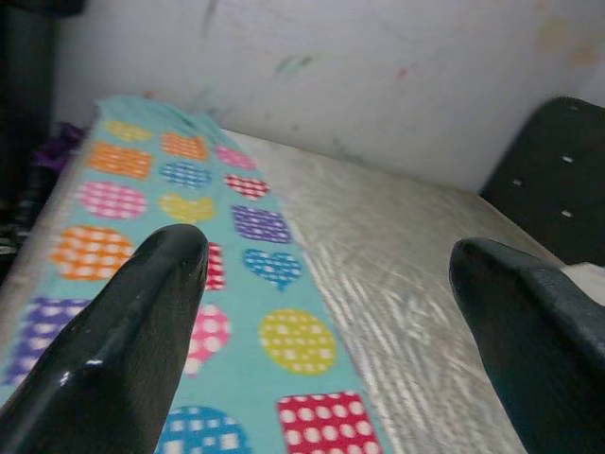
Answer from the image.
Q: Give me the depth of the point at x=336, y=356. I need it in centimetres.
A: ~61.4 centimetres
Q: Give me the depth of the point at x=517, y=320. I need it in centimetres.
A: ~7.4 centimetres
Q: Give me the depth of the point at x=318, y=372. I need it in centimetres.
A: ~57.2 centimetres
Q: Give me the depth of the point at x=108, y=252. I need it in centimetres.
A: ~61.8 centimetres
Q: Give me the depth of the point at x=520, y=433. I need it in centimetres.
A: ~7.4 centimetres
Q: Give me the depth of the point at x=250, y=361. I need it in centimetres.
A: ~54.5 centimetres
